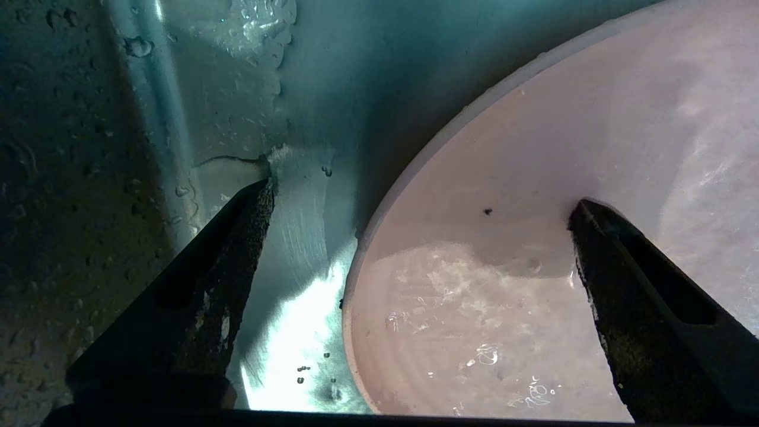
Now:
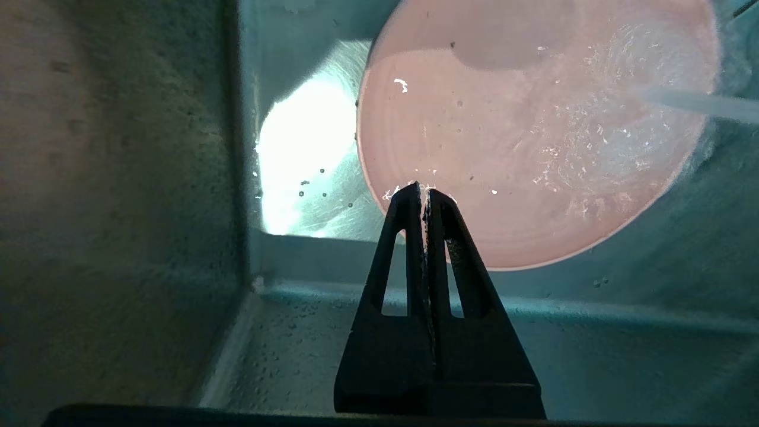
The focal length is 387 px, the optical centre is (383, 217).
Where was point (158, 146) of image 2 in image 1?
out of view
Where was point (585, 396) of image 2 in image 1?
out of view
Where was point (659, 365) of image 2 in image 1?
out of view
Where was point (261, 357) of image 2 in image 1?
out of view
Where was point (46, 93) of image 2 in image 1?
out of view
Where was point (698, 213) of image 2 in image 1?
out of view
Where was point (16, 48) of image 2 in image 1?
out of view
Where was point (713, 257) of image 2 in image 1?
out of view
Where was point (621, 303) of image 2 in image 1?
out of view
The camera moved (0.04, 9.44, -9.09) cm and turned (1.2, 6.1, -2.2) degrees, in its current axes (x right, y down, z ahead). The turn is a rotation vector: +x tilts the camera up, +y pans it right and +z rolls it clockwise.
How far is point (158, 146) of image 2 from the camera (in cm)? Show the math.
Same point in image 1: out of view, so can't triangulate
Estimated depth ≈ 15.2 cm
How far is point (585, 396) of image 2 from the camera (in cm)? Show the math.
Same point in image 1: out of view, so can't triangulate
Estimated depth ≈ 26.1 cm
